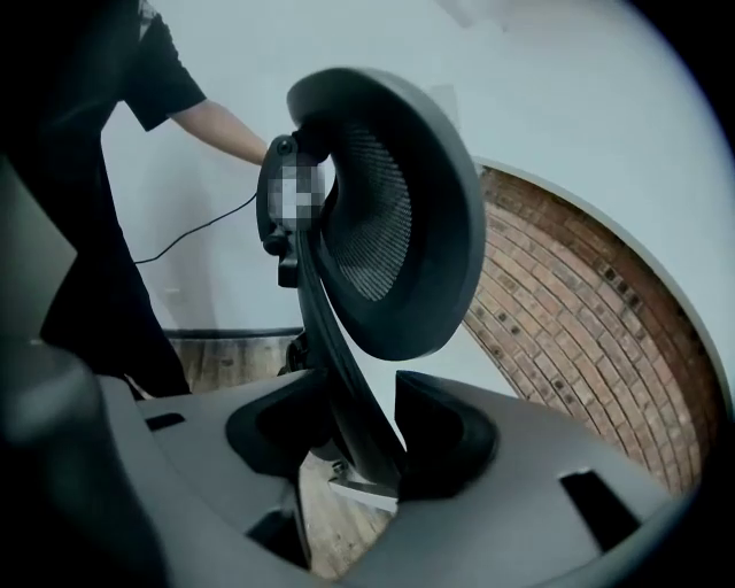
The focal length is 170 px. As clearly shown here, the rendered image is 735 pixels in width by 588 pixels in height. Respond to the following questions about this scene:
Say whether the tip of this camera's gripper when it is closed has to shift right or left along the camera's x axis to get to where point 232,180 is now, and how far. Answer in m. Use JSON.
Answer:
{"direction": "left", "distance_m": 0.513}

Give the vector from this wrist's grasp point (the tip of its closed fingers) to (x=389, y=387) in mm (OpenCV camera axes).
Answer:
(67, 191, 283)

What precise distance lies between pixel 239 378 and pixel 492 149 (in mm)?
1725

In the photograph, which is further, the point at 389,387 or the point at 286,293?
the point at 286,293

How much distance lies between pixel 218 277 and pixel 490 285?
1334 mm

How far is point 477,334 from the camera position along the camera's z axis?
28.41 inches

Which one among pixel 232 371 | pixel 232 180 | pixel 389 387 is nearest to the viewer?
pixel 389 387

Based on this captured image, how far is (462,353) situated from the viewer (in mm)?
603

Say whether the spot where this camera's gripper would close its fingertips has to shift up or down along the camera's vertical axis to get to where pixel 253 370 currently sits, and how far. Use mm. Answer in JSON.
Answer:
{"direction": "down", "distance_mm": 457}

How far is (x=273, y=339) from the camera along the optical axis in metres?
1.136

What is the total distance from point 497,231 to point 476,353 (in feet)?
1.785

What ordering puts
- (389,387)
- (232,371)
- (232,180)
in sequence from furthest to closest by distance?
(232,371), (232,180), (389,387)

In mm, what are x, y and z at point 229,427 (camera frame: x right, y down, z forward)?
(-52, 53, 44)

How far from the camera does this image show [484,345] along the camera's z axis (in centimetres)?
68.7

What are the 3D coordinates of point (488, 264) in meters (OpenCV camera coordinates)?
(0.560, -0.107, 0.688)

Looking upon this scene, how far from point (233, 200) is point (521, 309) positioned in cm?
126.0

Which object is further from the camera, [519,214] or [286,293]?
[286,293]

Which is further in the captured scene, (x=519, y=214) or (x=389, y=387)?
(x=519, y=214)

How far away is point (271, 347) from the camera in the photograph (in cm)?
108.3

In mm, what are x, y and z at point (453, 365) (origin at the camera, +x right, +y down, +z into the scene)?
(301, 267, 530)

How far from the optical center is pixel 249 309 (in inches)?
37.17

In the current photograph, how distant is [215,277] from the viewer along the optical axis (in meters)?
0.736

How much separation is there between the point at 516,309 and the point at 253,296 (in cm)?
132.6

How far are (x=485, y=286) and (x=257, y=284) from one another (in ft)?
3.839

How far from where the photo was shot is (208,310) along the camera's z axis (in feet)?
2.625

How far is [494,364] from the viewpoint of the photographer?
616 mm

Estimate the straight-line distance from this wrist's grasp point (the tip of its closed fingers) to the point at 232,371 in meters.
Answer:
1.170
